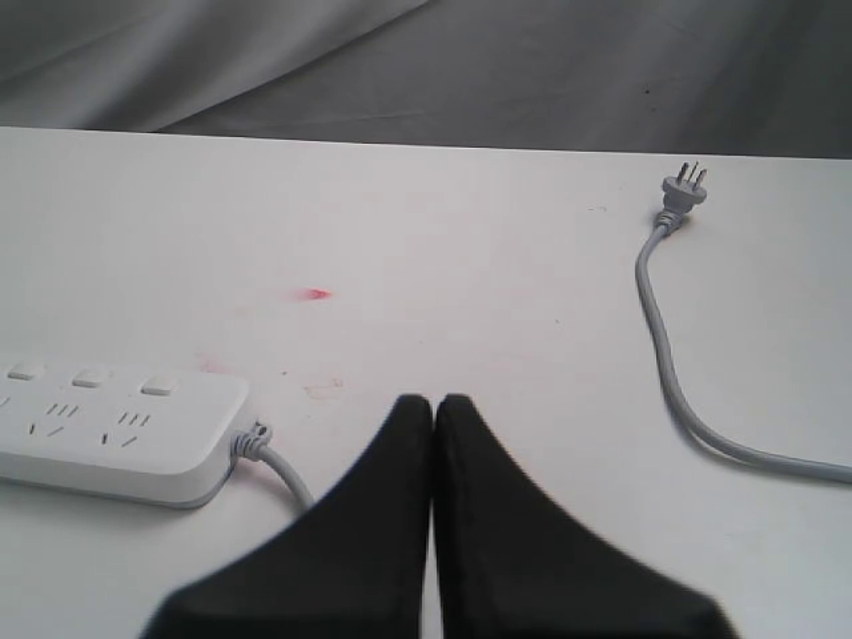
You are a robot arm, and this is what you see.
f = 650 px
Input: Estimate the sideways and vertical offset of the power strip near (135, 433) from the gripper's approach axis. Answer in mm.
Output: 141 mm left, 104 mm down
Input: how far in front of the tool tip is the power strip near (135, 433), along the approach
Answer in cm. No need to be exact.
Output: 18 cm
